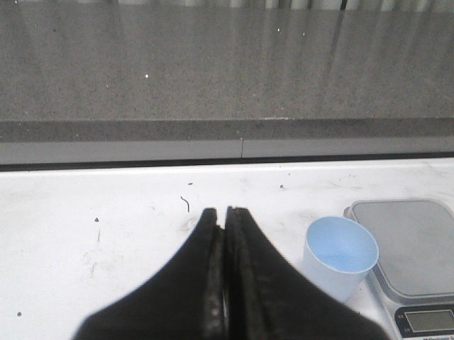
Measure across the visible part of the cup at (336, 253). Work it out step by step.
True size ≈ 7.5 cm
Edge pixels: (307, 231), (365, 276)
Size in the image = √((365 − 307)² + (276 − 231)²) = 73 px
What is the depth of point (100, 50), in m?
0.728
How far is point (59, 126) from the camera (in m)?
0.516
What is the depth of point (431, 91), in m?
0.649
